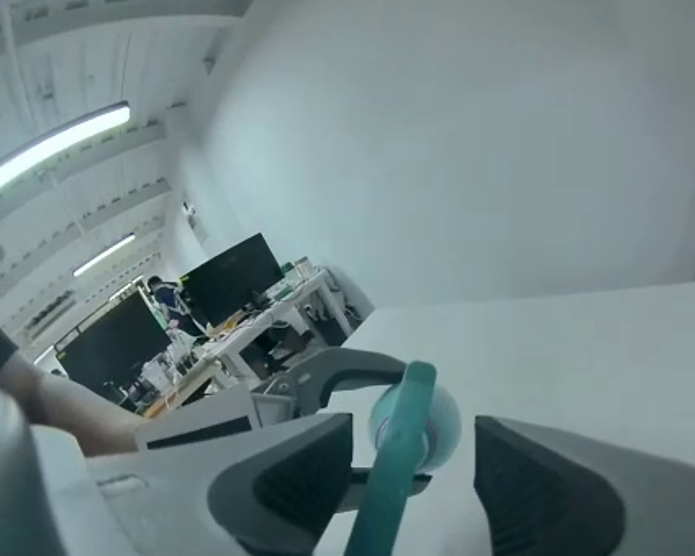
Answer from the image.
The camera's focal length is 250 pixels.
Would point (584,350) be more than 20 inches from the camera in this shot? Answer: no
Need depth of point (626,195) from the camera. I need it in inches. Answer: 21.4 inches
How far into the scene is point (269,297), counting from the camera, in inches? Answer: 68.8 inches
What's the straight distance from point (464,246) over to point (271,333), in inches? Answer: 64.2 inches
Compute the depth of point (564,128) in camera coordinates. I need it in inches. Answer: 24.2 inches
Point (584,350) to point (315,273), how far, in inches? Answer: 65.5 inches
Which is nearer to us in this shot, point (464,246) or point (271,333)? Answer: point (464,246)
